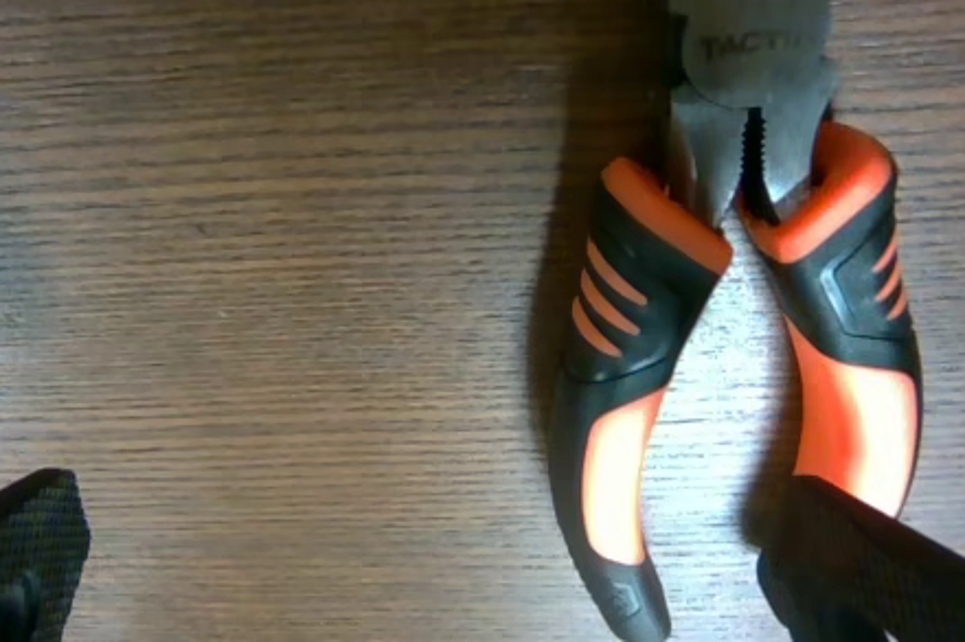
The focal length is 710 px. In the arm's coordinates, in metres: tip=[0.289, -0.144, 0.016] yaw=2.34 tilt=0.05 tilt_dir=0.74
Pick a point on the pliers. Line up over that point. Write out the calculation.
Pliers: pixel (762, 156)
Spot straight below the gripper: (426, 383)
Gap right in the image: about 0.040 m
Gap up in the image: about 0.045 m
Image right, in the arm's axes = (cos(yaw), sin(yaw)) = (cos(2.34), sin(2.34)) = (-0.696, 0.718)
Image up, in the arm's axes = (-sin(yaw), cos(yaw)) = (-0.718, -0.696)
Move = gap right * image right + gap up * image up = 0.040 * (-0.696, 0.718) + 0.045 * (-0.718, -0.696) = (-0.060, -0.003) m
New position = tip + move = (0.289, -0.144) + (-0.060, -0.003) = (0.229, -0.147) m
Distance to move = sqrt((-0.060)^2 + (-0.003)^2) = 0.060 m
Already lined up (within 0.02 m)? 0.060 >= 0.02, so no
